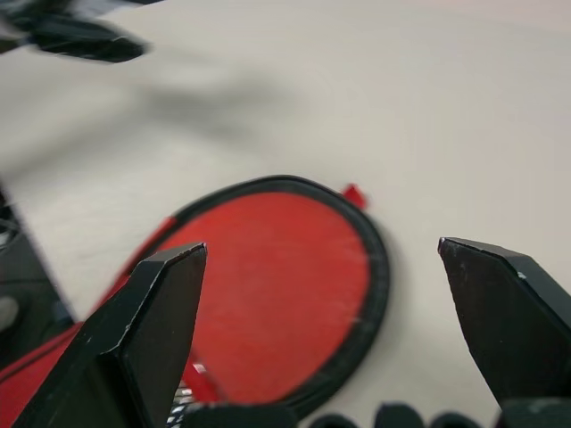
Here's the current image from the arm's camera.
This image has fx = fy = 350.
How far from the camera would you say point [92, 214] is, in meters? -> About 0.301 m.
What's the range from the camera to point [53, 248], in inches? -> Its depth is about 11.1 in.
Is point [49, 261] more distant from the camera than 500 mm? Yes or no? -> no
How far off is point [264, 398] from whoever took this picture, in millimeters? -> 185 mm or so.
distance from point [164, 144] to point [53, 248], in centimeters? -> Around 13.5 cm.
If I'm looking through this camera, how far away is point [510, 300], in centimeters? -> Estimated at 7.2 cm.
